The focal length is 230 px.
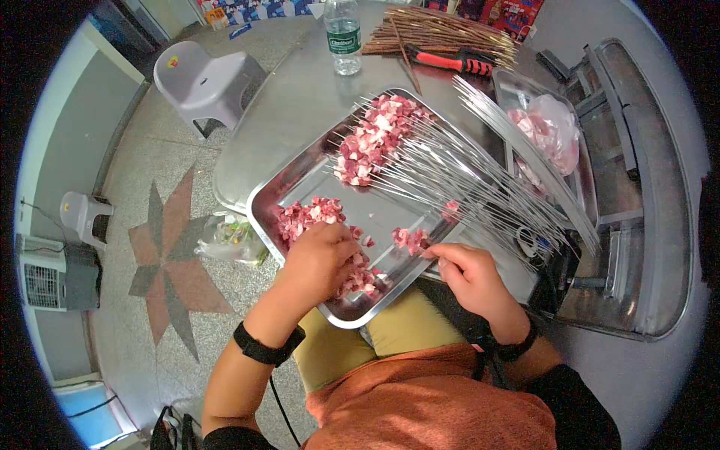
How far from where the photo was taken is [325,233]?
268mm

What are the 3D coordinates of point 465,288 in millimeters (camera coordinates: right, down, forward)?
(111, 64, 233)

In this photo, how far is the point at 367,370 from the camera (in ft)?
1.197

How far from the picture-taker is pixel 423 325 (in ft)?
1.288

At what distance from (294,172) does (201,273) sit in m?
0.885

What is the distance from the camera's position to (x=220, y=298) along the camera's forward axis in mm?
879

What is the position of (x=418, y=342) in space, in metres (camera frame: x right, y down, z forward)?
(0.097, 0.207, 0.385)

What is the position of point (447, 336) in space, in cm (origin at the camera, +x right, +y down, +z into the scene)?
(15.3, 19.7, 37.8)

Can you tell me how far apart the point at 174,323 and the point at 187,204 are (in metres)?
0.663

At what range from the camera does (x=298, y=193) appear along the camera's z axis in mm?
368

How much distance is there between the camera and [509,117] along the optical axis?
0.329 meters

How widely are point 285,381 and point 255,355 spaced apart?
80.0 centimetres

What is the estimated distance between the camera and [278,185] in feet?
1.237

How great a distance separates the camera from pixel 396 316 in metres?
0.411

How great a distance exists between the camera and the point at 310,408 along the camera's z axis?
374 mm
